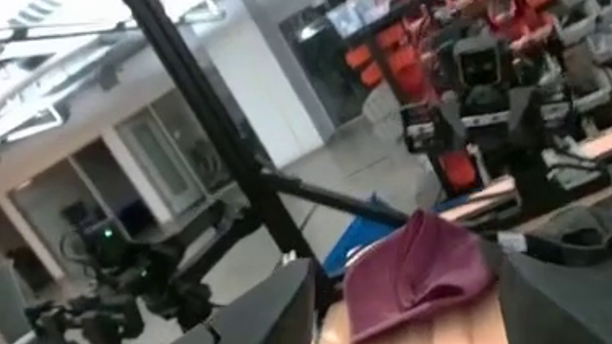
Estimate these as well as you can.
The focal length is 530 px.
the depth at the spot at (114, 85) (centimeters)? approx. 540.4 cm
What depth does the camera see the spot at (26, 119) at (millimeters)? approx. 5406 mm
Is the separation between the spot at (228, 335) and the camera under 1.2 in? no
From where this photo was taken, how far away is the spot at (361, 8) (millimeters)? approx. 3069 mm
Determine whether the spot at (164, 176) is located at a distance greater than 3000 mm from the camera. yes
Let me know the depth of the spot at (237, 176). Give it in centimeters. approx. 79.4 cm
